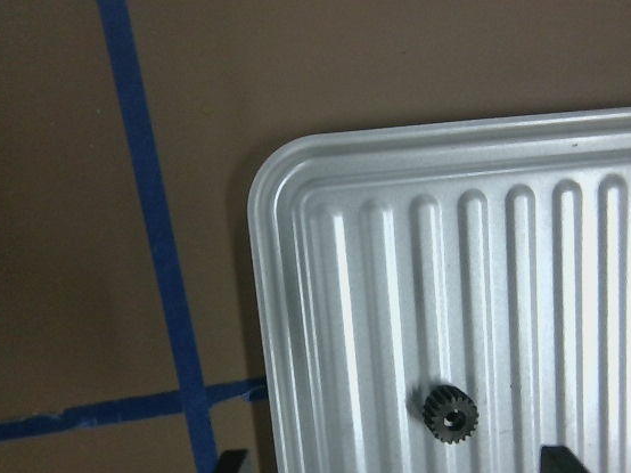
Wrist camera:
> To be placed on the ribbed metal tray located at (x=508, y=261), does the small dark toothed bearing gear have to go down or up in the frame?
Up
> Is the small dark toothed bearing gear too wide to fit between gripper fingers opened all the way to 11 millimeters? Answer yes or no.
Yes
